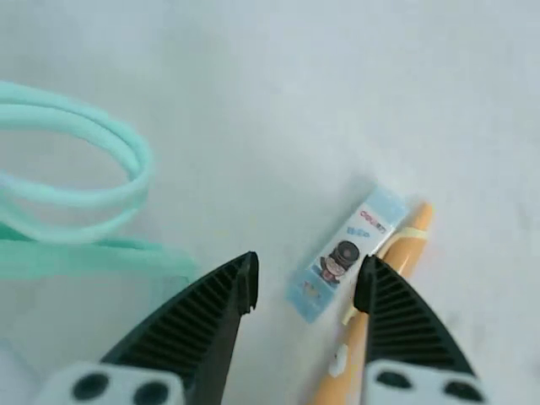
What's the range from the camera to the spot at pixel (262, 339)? 7 in.
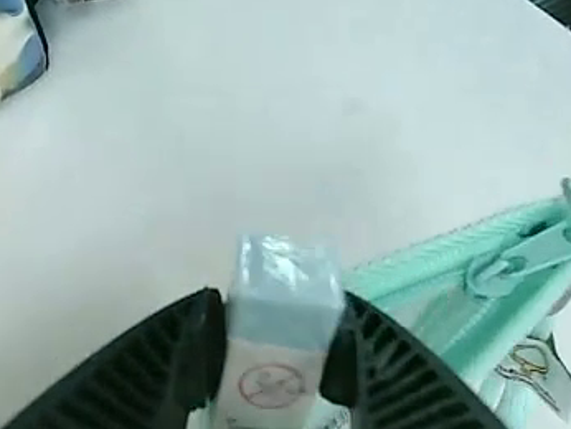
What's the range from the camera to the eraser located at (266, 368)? 5 in.
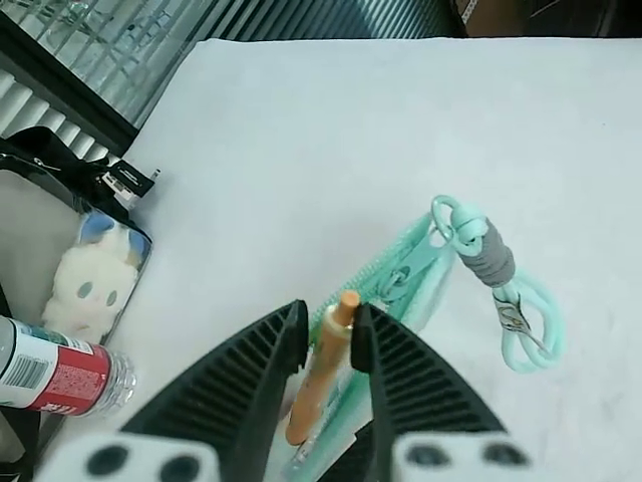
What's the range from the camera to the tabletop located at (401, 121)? 16 in.
